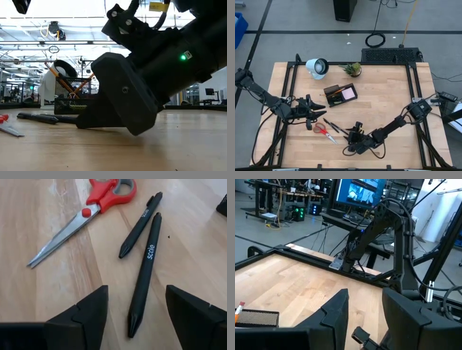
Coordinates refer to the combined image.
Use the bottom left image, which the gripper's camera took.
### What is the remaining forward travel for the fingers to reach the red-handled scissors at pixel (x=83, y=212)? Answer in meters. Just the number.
0.070

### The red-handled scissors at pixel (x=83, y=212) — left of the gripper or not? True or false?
True.

